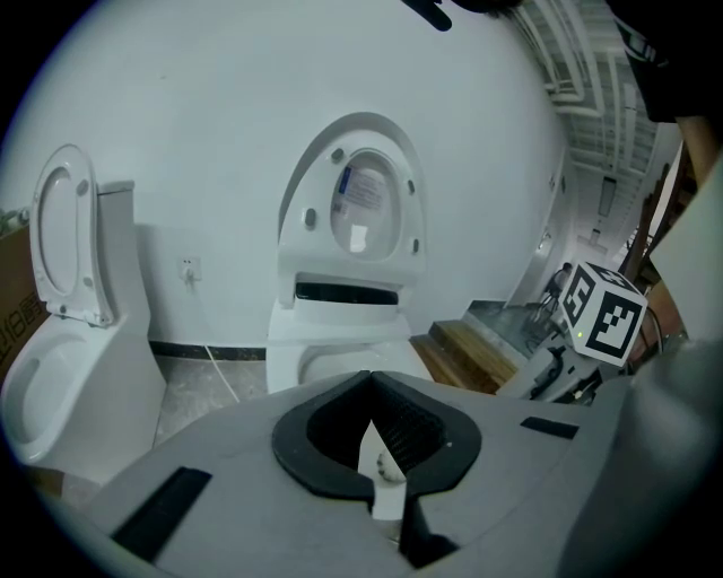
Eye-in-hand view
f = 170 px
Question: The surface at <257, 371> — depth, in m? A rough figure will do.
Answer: 0.64 meters

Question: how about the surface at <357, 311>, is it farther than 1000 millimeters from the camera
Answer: no

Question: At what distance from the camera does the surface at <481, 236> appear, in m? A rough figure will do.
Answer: 0.91 meters

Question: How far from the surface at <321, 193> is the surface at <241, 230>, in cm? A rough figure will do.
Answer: 30 centimeters

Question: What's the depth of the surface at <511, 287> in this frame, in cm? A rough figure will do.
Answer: 150 centimeters

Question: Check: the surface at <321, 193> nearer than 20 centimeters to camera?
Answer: no

